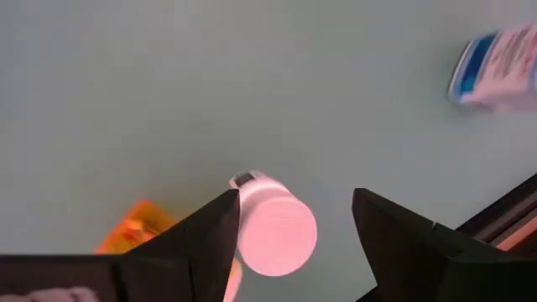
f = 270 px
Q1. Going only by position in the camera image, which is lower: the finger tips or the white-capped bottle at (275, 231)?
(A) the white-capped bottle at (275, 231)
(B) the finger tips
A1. A

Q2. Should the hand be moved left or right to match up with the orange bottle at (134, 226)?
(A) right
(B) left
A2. B

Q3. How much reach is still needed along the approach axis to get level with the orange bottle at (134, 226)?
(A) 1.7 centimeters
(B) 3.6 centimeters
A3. B

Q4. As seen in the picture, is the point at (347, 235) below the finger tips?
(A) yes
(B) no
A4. A

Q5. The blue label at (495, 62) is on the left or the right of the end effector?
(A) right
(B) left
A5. A

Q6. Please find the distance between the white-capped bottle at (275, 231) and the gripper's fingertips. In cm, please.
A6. 1.8 centimeters.

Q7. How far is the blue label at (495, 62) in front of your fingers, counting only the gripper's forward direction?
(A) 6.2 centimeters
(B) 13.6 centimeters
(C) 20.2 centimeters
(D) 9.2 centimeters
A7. D

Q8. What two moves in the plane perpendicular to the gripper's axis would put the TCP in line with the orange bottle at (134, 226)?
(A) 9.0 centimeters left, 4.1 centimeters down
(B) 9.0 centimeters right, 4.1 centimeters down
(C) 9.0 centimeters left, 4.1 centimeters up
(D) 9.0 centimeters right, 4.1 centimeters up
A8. A

